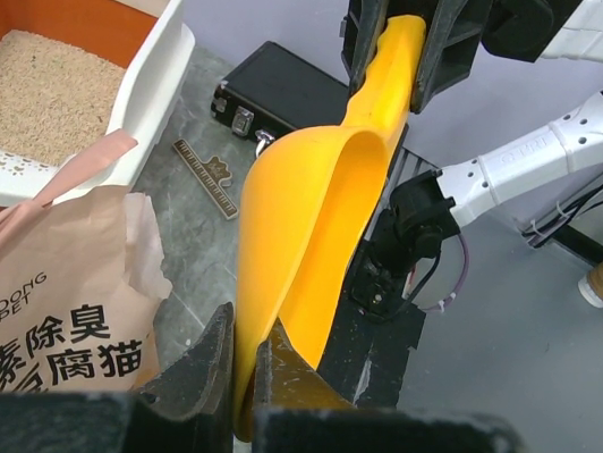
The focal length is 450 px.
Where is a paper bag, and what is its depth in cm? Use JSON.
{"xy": [41, 300], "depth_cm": 24.0}
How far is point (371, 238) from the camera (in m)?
0.66
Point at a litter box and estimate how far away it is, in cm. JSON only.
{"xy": [134, 30], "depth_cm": 62.3}
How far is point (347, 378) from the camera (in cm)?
53.0
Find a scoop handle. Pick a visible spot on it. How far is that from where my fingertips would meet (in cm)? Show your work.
Where the fingertips would meet: pixel (252, 319), depth ~ 14.9 cm
Scoop handle: pixel (379, 107), depth ~ 18.2 cm
Forward = object depth - fingertip depth = 18.2 - 14.9 = 3.3 cm
Right of the fingertips ~ 5.1 cm
Down from the fingertips ~ -8.3 cm
Straight-line distance = sqrt(forward**2 + right**2 + down**2) = sqrt(3.3**2 + 5.1**2 + (-8.3)**2) = 10.3 cm
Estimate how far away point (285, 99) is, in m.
0.69
